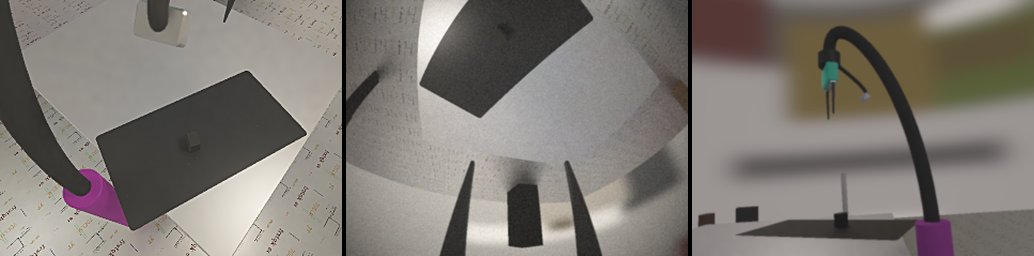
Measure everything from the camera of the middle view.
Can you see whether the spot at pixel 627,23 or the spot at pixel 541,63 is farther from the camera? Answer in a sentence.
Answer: Comparing how far the spot at pixel 627,23 and the spot at pixel 541,63 are from the camera, the farther is the spot at pixel 627,23.
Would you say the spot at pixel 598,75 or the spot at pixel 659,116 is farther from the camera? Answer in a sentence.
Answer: From the camera's viewpoint, the farther of the spot at pixel 598,75 and the spot at pixel 659,116 is the spot at pixel 659,116.
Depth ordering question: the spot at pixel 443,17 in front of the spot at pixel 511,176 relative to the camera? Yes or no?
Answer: Yes.
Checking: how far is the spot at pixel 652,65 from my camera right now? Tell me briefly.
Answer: The spot at pixel 652,65 sits 104.6 cm from the camera.
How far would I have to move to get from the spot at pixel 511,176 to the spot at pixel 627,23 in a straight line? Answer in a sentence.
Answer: As the crow flies, the spot at pixel 511,176 to the spot at pixel 627,23 is 282.9 cm.
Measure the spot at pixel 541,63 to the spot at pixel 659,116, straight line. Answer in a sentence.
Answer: The real-world distance between the spot at pixel 541,63 and the spot at pixel 659,116 is approximately 262.0 cm.
